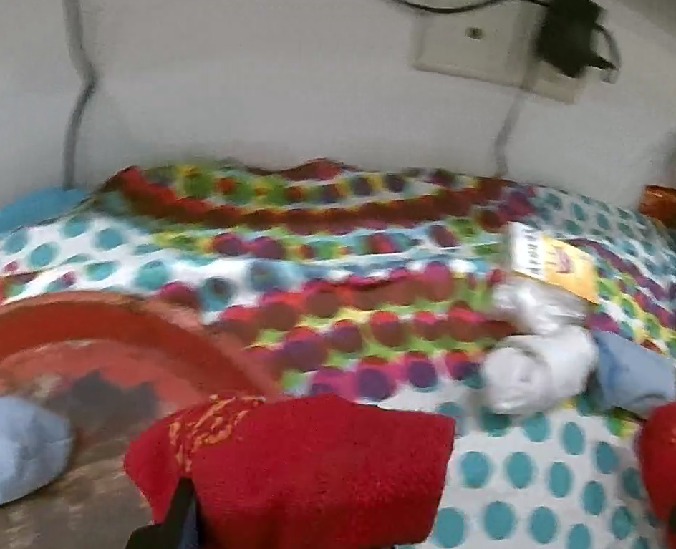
Q: So is the point at <73, 462> further from the camera than 0.45 metres, would you say?
A: no
Q: How far is the point at <218, 535> from where the picture was taken? Round it.
A: approx. 0.09 metres
Q: I need to know which of the point at <91, 28> and the point at <307, 472> is farther from the camera.
A: the point at <91, 28>
Q: How far does the camera sit from the point at <574, 535>? Round it.
A: approx. 0.22 metres
Q: How far does the point at <129, 164> lie from the point of view of this shot? Round it.
A: approx. 0.35 metres
